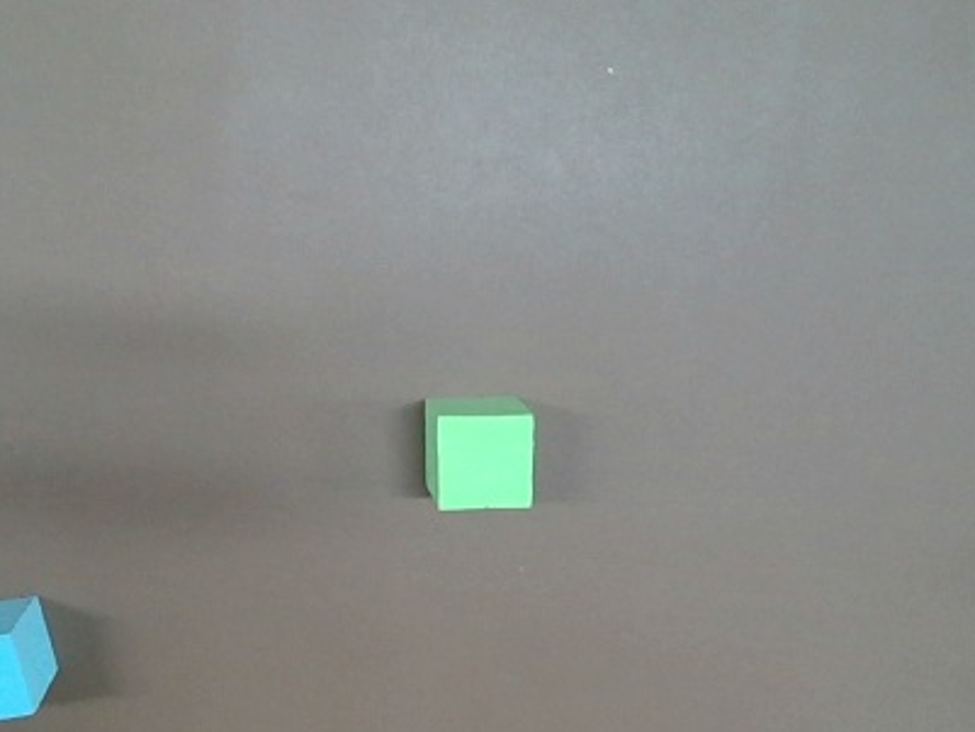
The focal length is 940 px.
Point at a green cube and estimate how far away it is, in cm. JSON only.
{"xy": [480, 438], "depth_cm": 57.0}
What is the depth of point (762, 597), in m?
0.678
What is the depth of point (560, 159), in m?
0.580
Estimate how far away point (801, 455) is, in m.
0.647
